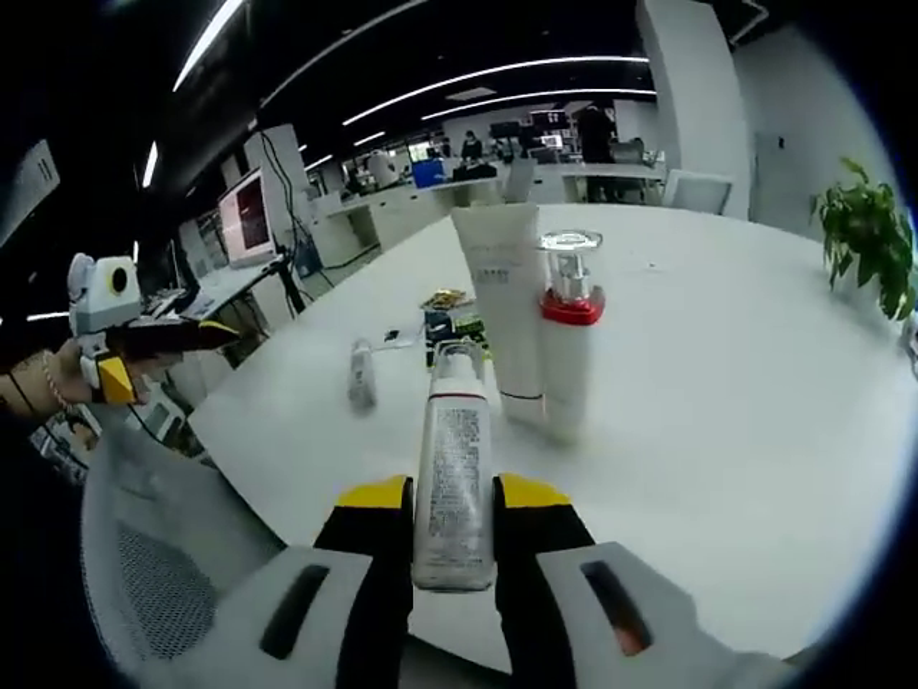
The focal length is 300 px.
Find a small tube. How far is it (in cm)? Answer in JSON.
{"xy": [453, 513], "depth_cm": 9.0}
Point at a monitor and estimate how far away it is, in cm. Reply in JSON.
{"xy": [247, 237], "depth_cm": 64.6}
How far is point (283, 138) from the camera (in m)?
3.392
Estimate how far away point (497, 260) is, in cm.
19.5
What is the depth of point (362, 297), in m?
0.625
